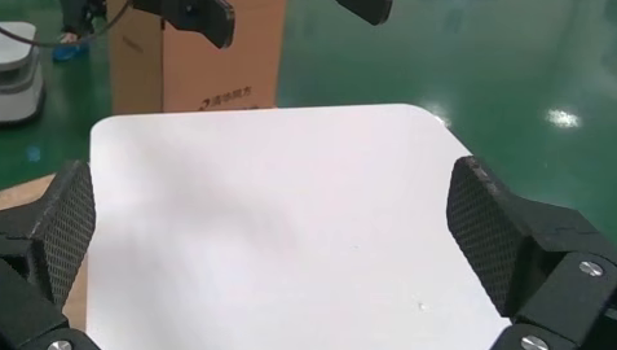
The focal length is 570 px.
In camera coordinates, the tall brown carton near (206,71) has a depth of 62.0 inches.
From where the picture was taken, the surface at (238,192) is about 30.6 inches away.
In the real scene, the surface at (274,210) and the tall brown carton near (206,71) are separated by 36.3 inches, point to point.
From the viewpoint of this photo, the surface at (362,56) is 106.2 inches away.
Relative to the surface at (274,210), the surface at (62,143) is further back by 48.9 inches.
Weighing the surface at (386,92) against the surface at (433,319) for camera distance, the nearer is the surface at (433,319).
